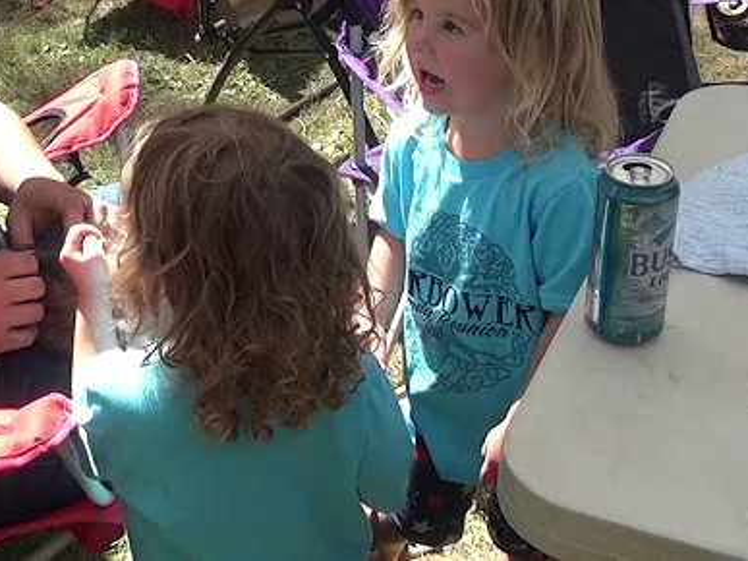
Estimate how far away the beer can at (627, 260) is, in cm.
131.2
